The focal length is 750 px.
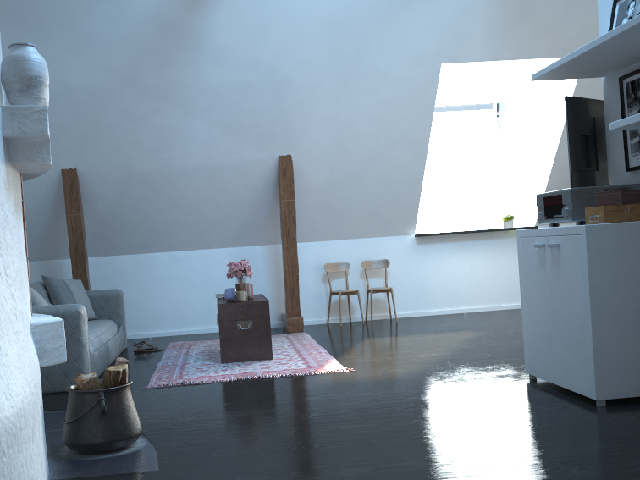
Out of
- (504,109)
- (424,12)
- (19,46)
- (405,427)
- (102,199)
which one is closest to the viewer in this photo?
(19,46)

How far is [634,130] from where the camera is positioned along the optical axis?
4466mm

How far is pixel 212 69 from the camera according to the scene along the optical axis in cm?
709

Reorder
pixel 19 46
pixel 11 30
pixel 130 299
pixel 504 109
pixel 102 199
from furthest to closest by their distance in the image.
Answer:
pixel 504 109, pixel 130 299, pixel 102 199, pixel 11 30, pixel 19 46

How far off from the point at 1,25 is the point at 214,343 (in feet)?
11.6

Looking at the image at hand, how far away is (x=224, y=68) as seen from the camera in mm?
7099

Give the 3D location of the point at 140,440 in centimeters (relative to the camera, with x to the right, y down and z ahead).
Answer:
(-90, 101, 371)

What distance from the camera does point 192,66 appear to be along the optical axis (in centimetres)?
703

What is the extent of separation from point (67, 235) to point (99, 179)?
2.77 feet

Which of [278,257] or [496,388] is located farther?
[278,257]

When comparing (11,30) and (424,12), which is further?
(424,12)

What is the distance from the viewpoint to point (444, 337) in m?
6.84

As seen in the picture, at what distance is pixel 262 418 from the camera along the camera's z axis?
402 centimetres

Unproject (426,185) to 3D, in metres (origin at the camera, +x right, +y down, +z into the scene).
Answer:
(3.51, -1.79, 25.21)

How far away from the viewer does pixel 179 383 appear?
5.21 metres

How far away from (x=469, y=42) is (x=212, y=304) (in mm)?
3901

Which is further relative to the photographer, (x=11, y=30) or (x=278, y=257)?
(x=278, y=257)

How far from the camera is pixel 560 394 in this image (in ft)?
13.8

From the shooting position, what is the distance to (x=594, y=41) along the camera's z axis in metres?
3.95

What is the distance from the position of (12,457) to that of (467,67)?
20.6ft

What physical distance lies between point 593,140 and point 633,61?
23.3 inches

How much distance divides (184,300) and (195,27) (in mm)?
3107

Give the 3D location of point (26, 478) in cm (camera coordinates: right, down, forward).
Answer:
(-106, 87, 265)
